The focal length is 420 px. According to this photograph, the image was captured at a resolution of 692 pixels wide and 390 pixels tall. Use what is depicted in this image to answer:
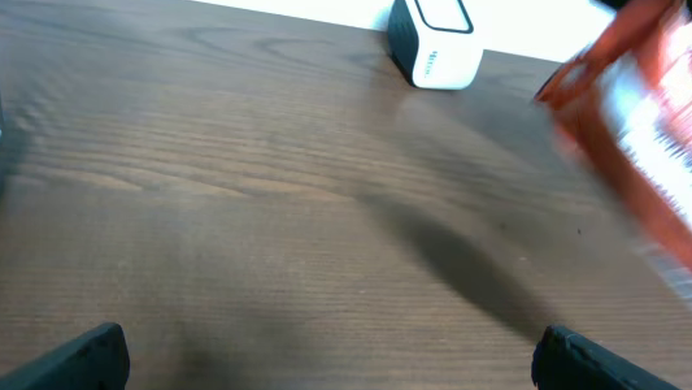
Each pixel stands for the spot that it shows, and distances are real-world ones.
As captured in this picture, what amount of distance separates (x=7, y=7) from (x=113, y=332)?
0.505m

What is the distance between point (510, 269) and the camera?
13.00 inches

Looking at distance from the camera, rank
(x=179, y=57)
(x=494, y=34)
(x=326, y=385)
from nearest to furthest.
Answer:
1. (x=326, y=385)
2. (x=179, y=57)
3. (x=494, y=34)

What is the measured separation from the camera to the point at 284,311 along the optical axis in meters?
0.256

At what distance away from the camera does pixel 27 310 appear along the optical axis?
21.7cm

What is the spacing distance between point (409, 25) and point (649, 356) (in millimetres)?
389

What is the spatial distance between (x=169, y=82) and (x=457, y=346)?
0.340m

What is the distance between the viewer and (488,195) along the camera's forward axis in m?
0.393

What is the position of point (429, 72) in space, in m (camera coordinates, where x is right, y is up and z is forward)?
(0.095, 0.141, 0.491)

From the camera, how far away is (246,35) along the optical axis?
0.502 m

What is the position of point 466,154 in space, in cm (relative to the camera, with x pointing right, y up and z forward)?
(12.2, 4.1, 43.2)

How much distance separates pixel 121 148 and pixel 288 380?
219mm

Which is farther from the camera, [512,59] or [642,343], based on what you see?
[512,59]

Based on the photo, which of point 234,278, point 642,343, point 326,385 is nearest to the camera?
point 326,385

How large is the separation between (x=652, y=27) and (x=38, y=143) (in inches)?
14.70

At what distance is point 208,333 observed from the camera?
0.234m

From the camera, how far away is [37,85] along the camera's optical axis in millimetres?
349

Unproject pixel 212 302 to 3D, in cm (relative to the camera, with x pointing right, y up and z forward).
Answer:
(-8.0, -6.4, 24.8)

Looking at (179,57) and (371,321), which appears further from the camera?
(179,57)

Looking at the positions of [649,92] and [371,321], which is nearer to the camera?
[649,92]

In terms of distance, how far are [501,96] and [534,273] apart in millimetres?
290

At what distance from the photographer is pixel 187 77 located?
41.0 centimetres

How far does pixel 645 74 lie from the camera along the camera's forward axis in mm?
165
